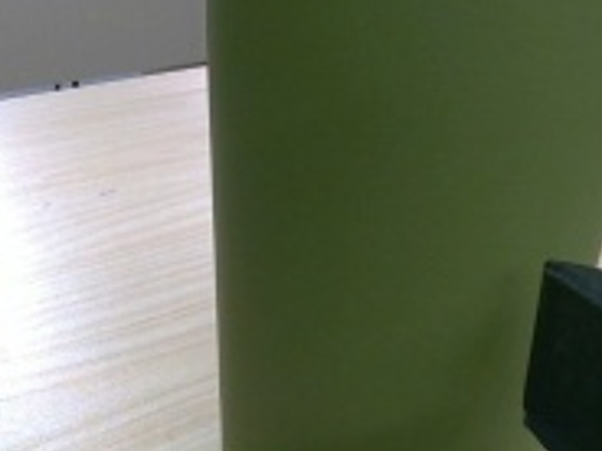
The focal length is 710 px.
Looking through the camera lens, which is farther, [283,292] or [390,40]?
[283,292]

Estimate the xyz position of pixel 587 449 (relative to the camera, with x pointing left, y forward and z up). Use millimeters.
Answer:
(-32, 86, -26)

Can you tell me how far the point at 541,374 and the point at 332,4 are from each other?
0.055 metres

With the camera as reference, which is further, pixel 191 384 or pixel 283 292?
pixel 191 384

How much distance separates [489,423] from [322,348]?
3.3cm

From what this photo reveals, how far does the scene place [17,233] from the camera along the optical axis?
1.085 ft

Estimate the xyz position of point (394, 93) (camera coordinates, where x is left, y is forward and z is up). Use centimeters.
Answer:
(-1.2, 9.9, 1.8)

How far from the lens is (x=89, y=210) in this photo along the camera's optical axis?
354mm

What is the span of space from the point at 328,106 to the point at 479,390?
55 mm

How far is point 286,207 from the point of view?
0.365 feet

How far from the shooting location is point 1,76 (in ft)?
5.184

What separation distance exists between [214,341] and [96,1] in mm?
1540

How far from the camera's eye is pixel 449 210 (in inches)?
4.18

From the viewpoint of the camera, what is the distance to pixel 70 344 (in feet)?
0.837

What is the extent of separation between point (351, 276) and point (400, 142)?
0.075ft

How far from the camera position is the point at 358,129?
102 millimetres

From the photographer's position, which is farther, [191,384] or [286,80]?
[191,384]

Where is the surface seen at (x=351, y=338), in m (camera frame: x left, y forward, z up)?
(-0.008, 0.117, -0.018)

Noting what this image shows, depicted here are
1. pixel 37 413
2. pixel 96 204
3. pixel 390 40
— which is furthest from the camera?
pixel 96 204

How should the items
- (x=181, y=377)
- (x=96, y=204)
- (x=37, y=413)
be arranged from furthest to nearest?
(x=96, y=204) → (x=181, y=377) → (x=37, y=413)

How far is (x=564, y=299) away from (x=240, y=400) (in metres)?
0.072

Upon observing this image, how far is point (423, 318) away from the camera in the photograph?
11.4cm

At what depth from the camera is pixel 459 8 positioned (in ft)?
0.307
